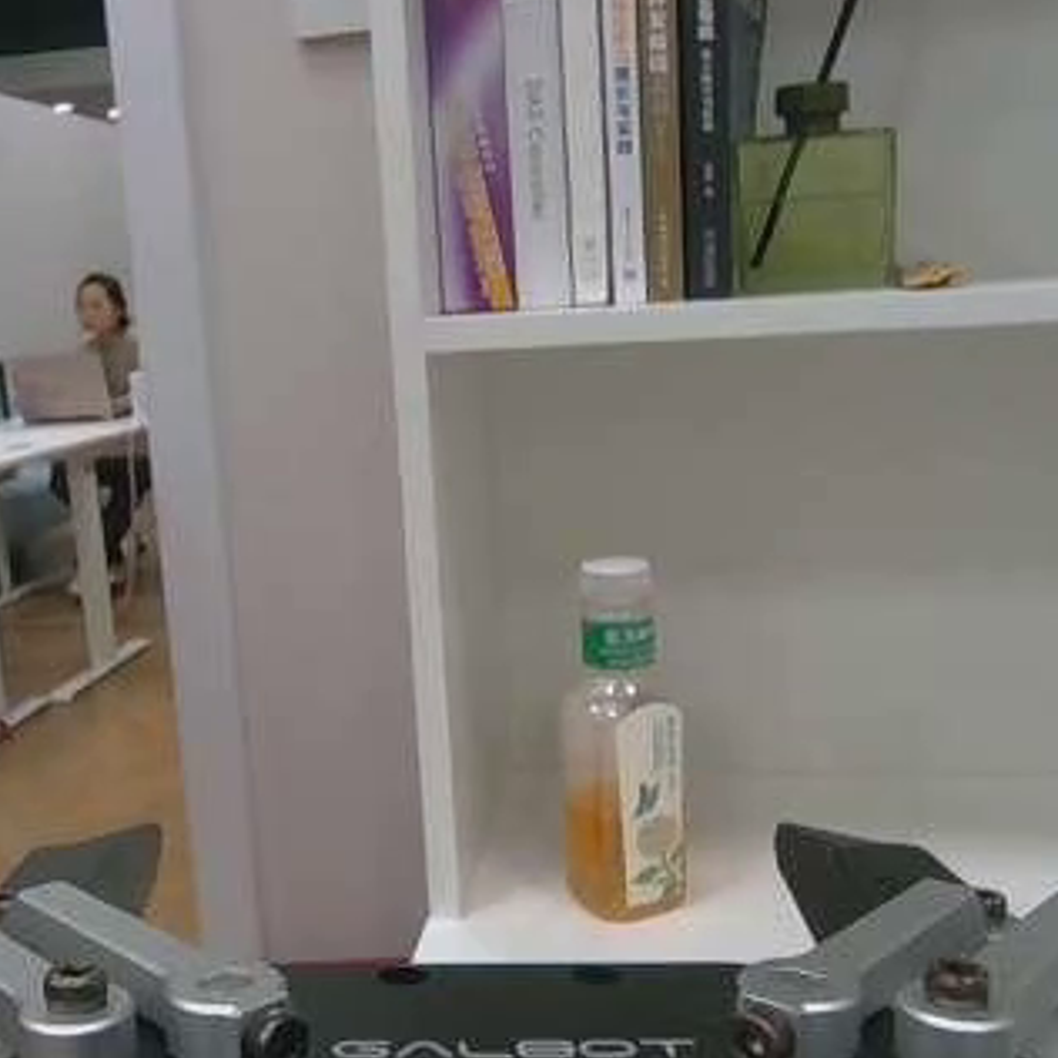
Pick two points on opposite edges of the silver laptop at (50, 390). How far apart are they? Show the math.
Actual size ≈ 34.5 cm
Opposite edges: (10, 396), (106, 382)
Size in the image = √((106 - 10)² + (396 - 382)²) = 97 px
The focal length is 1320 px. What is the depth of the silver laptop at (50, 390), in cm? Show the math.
Distance = focal length · actual size / size in the image = 1320 · 34.5 / 97 = 469.5 cm
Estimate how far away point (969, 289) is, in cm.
64.0
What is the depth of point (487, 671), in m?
0.889
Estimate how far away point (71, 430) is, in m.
4.119
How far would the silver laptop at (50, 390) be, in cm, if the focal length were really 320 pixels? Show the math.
Distance = focal length · actual size / size in the image = 320 · 34.5 / 97 = 113.8 cm
